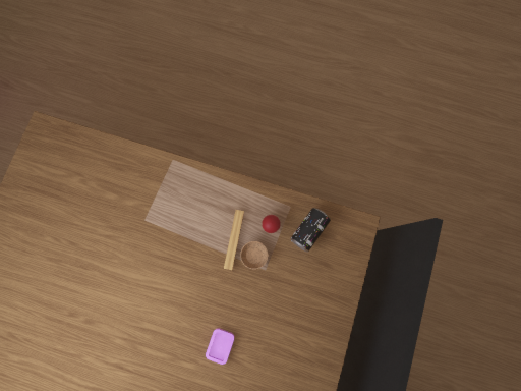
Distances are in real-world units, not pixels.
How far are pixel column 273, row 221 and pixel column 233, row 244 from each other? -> 14 centimeters
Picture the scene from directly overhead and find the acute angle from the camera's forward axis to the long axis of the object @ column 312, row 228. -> 37°
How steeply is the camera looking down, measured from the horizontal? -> 80°
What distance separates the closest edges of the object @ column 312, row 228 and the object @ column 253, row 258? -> 8 centimeters
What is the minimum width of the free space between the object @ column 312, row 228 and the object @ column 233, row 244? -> 15 centimeters
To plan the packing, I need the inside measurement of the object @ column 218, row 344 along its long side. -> 7 centimeters
